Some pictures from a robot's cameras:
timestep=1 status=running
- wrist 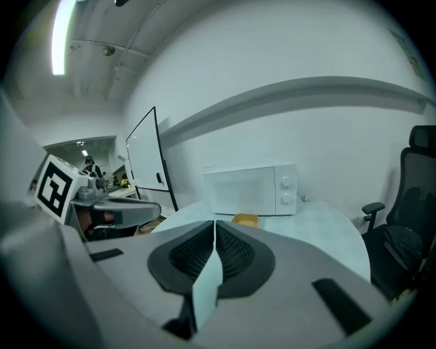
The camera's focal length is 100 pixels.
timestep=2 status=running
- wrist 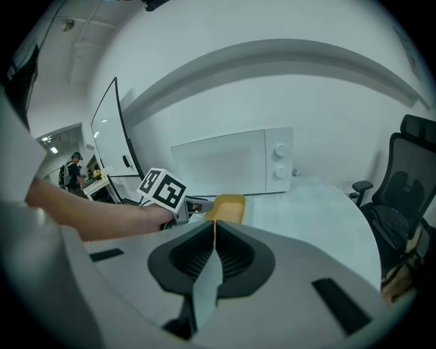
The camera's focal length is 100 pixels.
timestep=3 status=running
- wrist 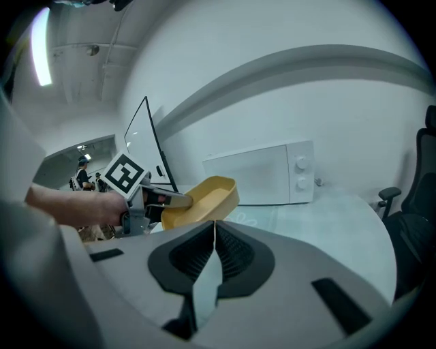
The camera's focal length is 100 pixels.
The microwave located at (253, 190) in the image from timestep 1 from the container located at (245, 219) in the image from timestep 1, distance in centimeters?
15.4 centimeters
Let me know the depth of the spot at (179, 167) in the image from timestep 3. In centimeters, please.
127.2 centimeters
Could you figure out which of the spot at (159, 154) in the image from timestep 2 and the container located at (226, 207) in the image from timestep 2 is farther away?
the spot at (159, 154) in the image from timestep 2
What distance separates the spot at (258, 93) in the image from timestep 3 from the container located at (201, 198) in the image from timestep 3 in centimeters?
74.4 centimeters
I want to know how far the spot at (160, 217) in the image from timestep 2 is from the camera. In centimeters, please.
17.0 centimeters
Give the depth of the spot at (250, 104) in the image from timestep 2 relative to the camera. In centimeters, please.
56.6 centimeters
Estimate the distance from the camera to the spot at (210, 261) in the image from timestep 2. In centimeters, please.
21.0 centimeters
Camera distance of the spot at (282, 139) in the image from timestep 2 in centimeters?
28.8 centimeters
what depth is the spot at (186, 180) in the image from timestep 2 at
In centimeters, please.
44.5 centimeters
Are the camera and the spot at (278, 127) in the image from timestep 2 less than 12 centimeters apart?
no
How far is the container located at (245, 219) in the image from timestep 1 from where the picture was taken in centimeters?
47.0 centimeters
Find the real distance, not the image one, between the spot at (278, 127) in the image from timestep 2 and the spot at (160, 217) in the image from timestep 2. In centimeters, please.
38.5 centimeters
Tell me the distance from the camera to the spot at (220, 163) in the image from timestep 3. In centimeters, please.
44.2 centimeters
